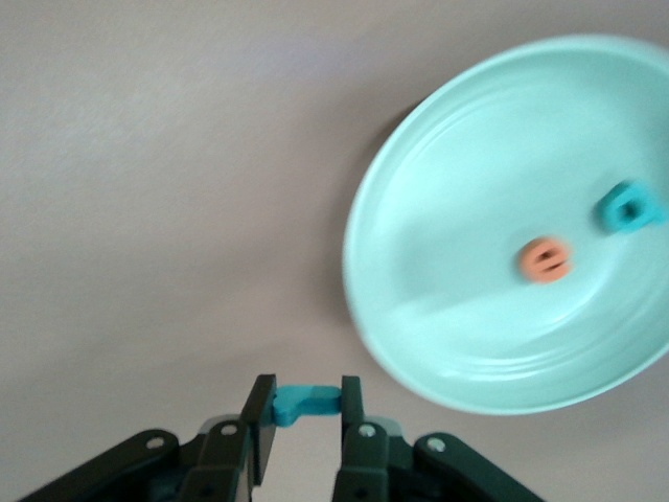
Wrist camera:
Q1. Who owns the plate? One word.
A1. Unknown

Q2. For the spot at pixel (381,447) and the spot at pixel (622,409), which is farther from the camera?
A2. The spot at pixel (622,409) is deeper.

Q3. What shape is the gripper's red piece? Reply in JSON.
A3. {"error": "The piece in the gripper is blue, not red", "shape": "small and elongated"}

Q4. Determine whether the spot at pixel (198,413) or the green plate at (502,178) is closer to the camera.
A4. The green plate at (502,178) is nearer the lens.

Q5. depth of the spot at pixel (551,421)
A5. That's 27.5cm.

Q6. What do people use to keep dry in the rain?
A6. An umbrella or raincoat

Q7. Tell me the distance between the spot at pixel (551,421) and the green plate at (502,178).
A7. Looks like 17.9cm.

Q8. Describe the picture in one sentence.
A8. A black gripper holds a small blue piece near a mint-green plate with a blue piece and an orange piece on it, all over a plain greyish surface.

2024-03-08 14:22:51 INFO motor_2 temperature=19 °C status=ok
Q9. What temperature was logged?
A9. 19 °C

